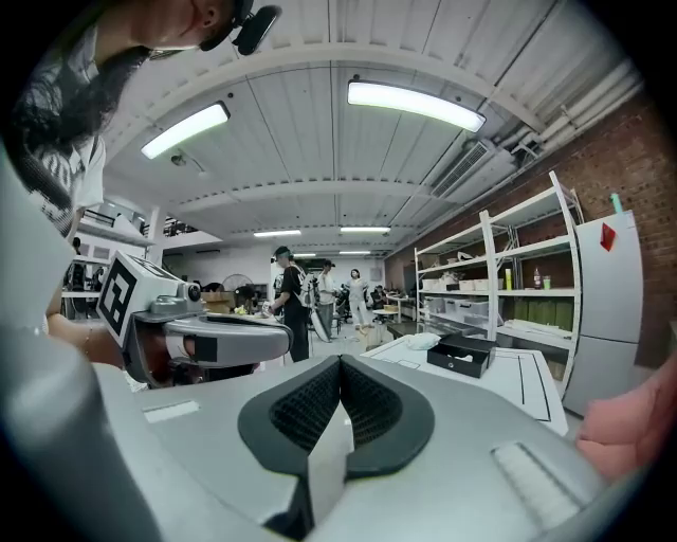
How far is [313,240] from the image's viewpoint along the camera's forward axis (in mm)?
5498

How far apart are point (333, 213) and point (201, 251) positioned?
4920mm

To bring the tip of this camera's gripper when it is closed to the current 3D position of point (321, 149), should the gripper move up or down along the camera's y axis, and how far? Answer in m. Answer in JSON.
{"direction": "up", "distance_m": 1.705}

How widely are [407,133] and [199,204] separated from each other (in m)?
3.719

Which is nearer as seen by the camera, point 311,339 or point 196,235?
point 311,339

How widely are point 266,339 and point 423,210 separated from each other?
4.291m

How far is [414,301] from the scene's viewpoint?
447.9 centimetres

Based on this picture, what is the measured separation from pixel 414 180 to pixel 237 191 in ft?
10.411

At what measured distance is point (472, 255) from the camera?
8.043ft

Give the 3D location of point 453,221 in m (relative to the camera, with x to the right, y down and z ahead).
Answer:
(2.519, -1.128, 2.956)

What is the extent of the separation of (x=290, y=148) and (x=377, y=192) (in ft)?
5.153

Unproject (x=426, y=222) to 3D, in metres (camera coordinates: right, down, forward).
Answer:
(2.585, -1.471, 4.180)

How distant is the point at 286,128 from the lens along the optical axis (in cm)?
142.5

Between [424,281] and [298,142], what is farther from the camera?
[424,281]

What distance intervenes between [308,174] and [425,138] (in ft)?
5.844

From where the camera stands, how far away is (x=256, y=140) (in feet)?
4.978

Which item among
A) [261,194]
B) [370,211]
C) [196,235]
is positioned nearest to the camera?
[261,194]

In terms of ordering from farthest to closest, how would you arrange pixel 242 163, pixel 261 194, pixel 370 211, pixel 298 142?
pixel 370 211, pixel 261 194, pixel 242 163, pixel 298 142

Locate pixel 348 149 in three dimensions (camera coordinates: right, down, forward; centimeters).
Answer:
(14.2, -165.6, 182.4)

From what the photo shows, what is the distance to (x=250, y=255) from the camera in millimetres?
4924

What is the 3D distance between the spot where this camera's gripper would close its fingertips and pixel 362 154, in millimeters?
2503

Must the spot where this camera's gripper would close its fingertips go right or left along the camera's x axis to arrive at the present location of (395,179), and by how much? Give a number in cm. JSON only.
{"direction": "right", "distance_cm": 99.1}

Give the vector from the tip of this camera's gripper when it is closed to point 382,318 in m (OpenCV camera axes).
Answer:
(1.360, 1.309, 4.559)

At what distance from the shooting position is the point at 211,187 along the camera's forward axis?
2231 mm

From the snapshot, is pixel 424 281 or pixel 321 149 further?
pixel 424 281

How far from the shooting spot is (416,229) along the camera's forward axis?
460.5cm

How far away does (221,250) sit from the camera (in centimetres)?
480.5
